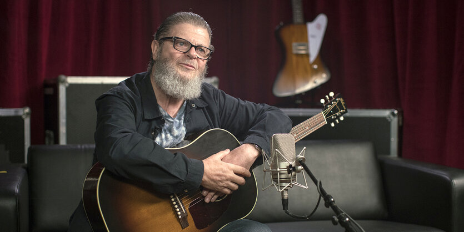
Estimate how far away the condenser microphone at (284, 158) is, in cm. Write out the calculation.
Opposite edges: (280, 133), (281, 191)
True size across the view: about 17.4 cm
Apparent size = sqrt((281 - 280)^2 + (191 - 133)^2) = 58 px
Focal length: about 430 px
Depth = focal length * true size / apparent size = 430 * 17.4 / 58 = 129.0 cm
